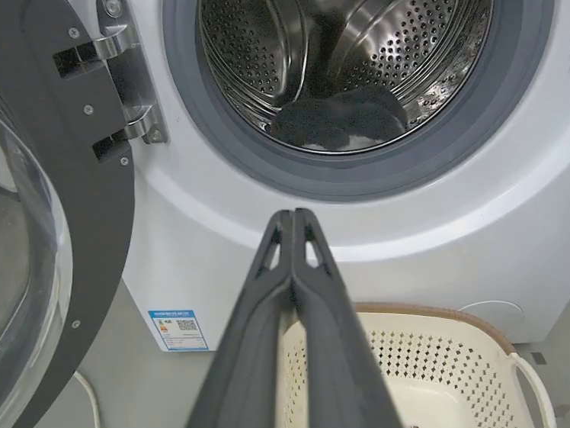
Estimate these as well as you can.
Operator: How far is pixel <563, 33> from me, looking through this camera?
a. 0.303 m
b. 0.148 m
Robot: a. 0.303 m
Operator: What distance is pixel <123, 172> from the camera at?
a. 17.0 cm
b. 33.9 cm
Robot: b. 33.9 cm
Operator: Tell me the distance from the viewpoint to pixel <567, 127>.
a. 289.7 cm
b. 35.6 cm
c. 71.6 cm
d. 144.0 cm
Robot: b. 35.6 cm
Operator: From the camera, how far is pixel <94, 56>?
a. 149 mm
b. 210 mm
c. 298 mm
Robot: c. 298 mm
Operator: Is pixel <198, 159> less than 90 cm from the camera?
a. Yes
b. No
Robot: a. Yes
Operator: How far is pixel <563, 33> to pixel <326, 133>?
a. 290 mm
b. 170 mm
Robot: a. 290 mm
